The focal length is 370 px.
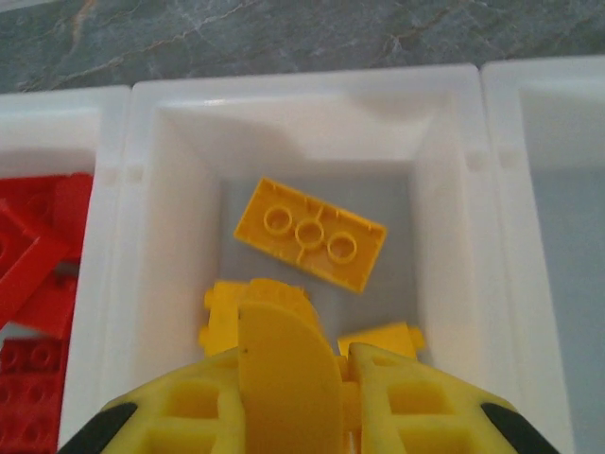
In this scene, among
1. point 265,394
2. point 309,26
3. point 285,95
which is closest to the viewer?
point 265,394

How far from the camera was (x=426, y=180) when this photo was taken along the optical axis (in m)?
0.155

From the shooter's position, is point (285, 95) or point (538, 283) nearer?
point (538, 283)

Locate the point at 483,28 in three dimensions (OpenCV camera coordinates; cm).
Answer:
(10.4, -11.5, 21.5)

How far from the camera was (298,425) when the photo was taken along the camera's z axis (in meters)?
0.066

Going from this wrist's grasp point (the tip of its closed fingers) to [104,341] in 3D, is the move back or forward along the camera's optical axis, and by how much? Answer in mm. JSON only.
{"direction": "forward", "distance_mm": 18}

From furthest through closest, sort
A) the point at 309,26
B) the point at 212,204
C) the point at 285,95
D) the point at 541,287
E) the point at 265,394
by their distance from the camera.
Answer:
the point at 309,26, the point at 212,204, the point at 285,95, the point at 541,287, the point at 265,394

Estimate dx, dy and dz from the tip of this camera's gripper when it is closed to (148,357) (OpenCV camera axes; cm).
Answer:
(-5.1, 0.8, 2.4)

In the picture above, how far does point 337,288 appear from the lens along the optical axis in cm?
18.4

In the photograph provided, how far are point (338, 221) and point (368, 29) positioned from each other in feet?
0.423

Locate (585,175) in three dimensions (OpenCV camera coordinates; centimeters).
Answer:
(14.1, -2.4, 18.5)

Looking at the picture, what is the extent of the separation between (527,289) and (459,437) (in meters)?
0.064

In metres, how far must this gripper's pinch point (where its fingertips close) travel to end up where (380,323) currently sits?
0.093

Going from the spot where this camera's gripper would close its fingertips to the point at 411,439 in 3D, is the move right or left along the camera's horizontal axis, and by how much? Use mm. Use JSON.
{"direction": "right", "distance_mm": 16}

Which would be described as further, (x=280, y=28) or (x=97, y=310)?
(x=280, y=28)

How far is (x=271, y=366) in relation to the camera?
6.6 cm

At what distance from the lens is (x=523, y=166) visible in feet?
0.367

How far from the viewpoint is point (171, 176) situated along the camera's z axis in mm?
138

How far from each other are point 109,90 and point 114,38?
0.136 m

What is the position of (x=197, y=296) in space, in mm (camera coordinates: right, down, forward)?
(-47, 31, 160)

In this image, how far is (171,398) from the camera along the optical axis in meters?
0.064

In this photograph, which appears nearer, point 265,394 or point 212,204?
point 265,394

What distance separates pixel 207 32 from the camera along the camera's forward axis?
0.231 meters

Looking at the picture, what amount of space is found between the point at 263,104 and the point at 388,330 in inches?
3.94

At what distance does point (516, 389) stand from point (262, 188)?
12.4 cm

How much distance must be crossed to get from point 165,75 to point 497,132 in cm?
19.4

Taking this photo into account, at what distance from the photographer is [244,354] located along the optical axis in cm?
6.6
